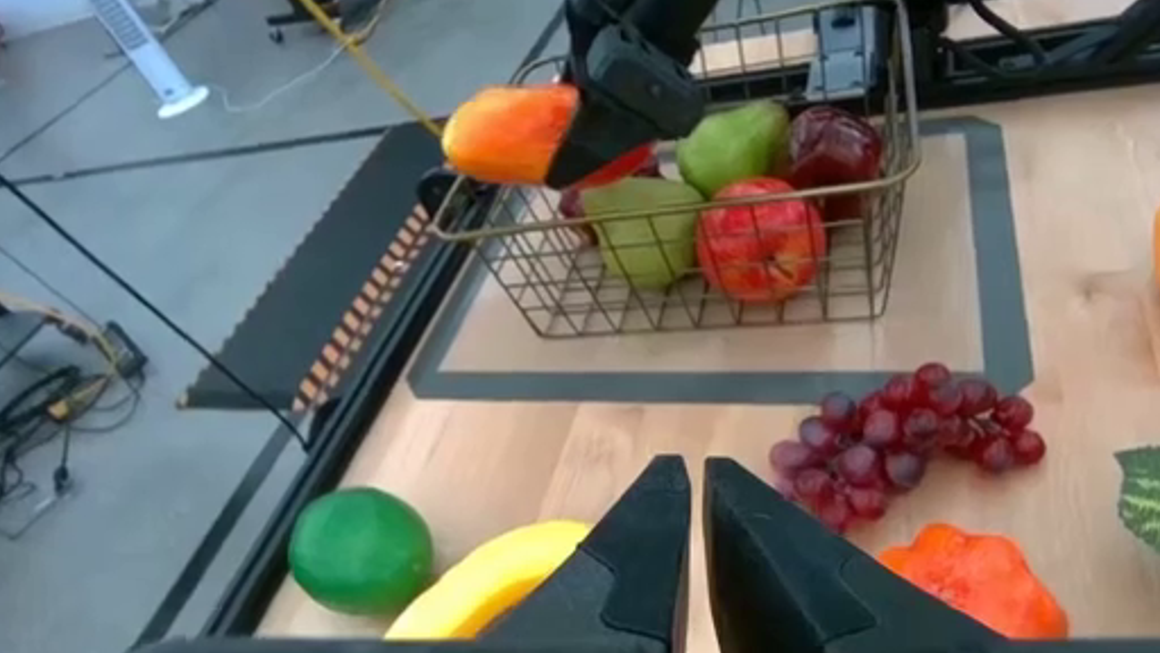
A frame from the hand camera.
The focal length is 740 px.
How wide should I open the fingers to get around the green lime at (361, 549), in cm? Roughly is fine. The green lime at (361, 549): about 7 centimeters.
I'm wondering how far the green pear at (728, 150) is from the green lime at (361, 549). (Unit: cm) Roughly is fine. They're about 35 centimeters apart.
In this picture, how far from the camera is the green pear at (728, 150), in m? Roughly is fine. The camera is 0.52 meters from the green pear at (728, 150).
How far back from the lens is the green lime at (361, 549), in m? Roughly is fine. About 0.38 meters from the camera.
